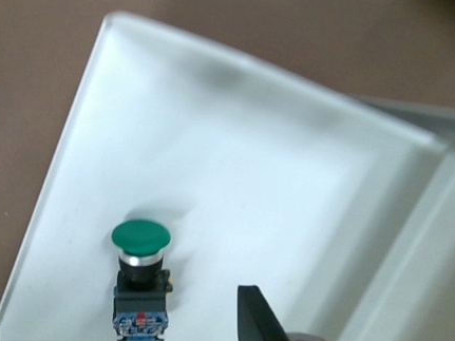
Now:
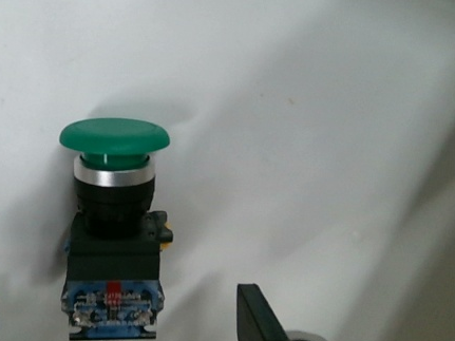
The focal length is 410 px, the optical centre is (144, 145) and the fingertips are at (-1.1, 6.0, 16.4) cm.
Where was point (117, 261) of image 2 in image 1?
[143, 302]
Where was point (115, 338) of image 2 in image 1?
out of view
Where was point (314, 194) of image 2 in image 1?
[257, 257]
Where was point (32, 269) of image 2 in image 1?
[92, 302]
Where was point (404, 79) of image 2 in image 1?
[311, 191]
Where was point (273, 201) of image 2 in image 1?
[233, 262]
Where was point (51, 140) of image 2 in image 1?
[103, 230]
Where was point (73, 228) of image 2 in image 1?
[117, 281]
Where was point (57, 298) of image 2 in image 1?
[109, 320]
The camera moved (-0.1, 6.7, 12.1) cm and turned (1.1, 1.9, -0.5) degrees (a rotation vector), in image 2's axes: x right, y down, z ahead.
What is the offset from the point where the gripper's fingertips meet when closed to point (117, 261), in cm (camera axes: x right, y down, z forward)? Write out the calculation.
Match in image 1: (143, 302)
Lens distortion: small
With the camera's turn undone = (143, 302) rotated by (-1.1, -1.9, 0.5) degrees = (128, 311)
Shift in y = 311 − 261 = 50 px
Pixels from centre = 311 − 145 = 166 px
Depth = (focal length × move down − pixels from centre × move ahead) ÷ shift = (410 × 6.7 − 166 × 12.1) ÷ 50 = (2747 − 2008.6) ÷ 50 = 738.4 ÷ 50 = 14.8 cm
Right of the camera = (x − centre x) × depth ÷ focal length = (117 − 144) × 14.8 ÷ 410 = -1.0 cm
Down from the camera = (y − centre y) × depth ÷ focal length = (261 − 145) × 14.8 ÷ 410 = 4.2 cm
Offset = (right, down, depth) − fingertips = (-1.0, 4.2, 14.8) − (-1.1, 6.0, 16.4) = (0.1, -1.8, -1.6) cm
Between the fingers? no
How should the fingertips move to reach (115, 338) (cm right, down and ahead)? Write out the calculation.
Match in image 1: out of view, so can't triangulate
Estimated depth ≈ 14.6 cm
Right of the camera = (x − centre x) × depth ÷ focal length = (115 − 144) × 14.6 ÷ 410 = -1.0 cm
Down from the camera = (y − centre y) × depth ÷ focal length = (338 − 145) × 14.6 ÷ 410 = 6.9 cm
Offset = (right, down, depth) − fingertips = (-1.0, 6.9, 14.6) − (-1.1, 6.0, 16.4) = (0.1, 0.9, -1.8) cm
Between the fingers? yes
